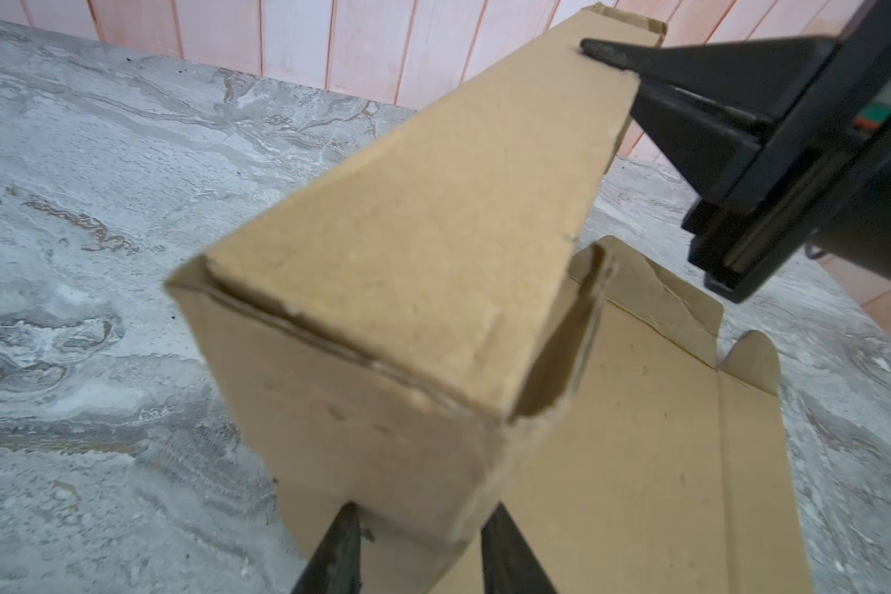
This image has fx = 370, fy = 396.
To slide the box at column 651, row 498 to the horizontal centre of the photo, which way should it move, left or right?
[1] right
[2] left
[2] left
If I add a logo on one half, which half keeps it off the part of the box at column 651, row 498, left or right?
[1] left
[2] right
[1] left
